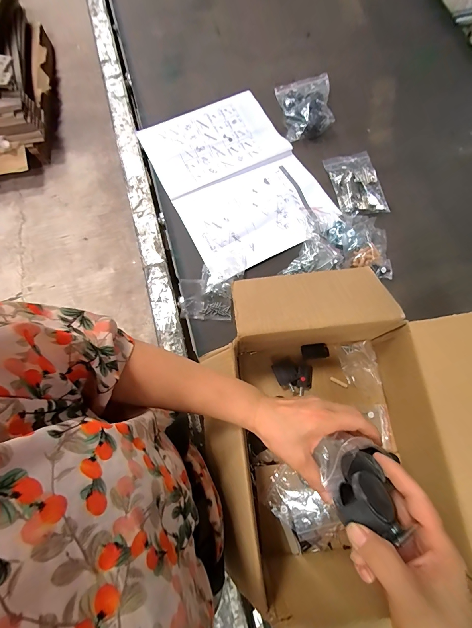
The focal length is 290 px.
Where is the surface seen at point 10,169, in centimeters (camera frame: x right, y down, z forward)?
(-127.6, -81.9, 164.0)

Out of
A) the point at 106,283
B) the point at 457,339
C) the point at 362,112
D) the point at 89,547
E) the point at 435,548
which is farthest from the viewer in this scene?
the point at 106,283

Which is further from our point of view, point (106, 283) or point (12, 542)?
point (106, 283)

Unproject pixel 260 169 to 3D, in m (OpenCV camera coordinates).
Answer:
(0.053, -0.313, 0.627)

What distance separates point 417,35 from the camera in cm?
74.5

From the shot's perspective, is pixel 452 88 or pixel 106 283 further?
pixel 106 283

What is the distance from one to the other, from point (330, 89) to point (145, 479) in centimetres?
85.0

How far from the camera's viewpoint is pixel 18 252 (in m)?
1.596

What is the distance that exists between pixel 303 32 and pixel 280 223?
62.0 centimetres

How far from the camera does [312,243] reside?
561mm

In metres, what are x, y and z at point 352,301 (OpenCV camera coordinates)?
(0.165, -0.017, 0.413)

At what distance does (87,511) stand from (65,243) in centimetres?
172.6

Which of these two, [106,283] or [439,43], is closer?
[439,43]

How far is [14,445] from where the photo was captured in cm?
16.5

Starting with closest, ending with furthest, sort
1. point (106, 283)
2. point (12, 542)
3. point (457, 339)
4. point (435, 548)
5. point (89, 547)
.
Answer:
point (12, 542)
point (89, 547)
point (435, 548)
point (457, 339)
point (106, 283)

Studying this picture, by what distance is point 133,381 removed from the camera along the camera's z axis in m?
0.309

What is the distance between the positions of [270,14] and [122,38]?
415 mm

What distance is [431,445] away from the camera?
374 mm

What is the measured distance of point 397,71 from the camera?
71.6 centimetres

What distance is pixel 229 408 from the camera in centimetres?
32.6

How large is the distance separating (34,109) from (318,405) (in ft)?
7.226

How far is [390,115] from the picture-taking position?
2.280 ft

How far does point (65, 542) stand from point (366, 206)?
0.666 metres
